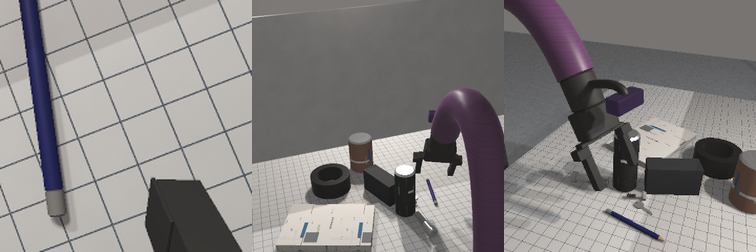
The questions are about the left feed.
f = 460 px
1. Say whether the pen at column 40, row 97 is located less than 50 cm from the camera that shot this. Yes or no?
Yes.
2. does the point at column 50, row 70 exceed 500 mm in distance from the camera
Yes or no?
No.
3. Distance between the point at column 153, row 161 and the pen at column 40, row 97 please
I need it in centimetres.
6.5 cm.
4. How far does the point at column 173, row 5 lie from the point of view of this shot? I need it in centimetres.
23.9 cm.
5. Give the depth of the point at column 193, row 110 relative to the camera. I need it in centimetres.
24.0 cm.
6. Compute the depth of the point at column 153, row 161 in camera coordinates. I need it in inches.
9.3 in.
